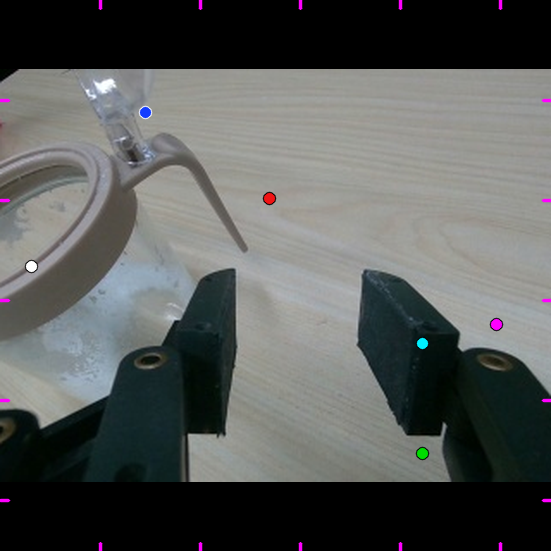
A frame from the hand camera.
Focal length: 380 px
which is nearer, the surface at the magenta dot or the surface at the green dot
the surface at the green dot
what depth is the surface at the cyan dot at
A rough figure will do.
72 millimeters
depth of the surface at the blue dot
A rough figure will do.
340 millimeters
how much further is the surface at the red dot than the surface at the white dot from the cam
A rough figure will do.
132 millimeters
